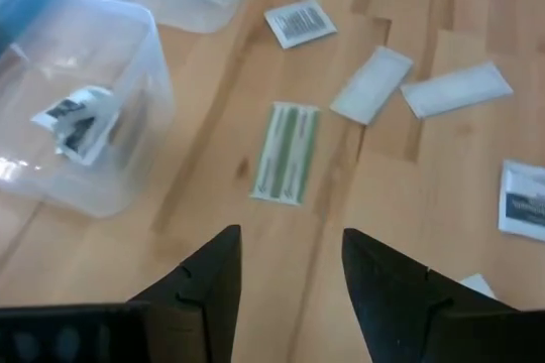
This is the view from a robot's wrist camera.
the greenish strip at (291, 122) offset above or below gripper aim (wrist camera) ... 0.011 metres up
lateral correction for the square white packet at (538, 208) ... 0.182 metres right
the greenish strip at (291, 122) along-axis distance ahead of gripper ... 0.175 metres
forward gap from the gripper tips along the gripper's axis to the square white packet at (538, 208) ... 0.114 metres
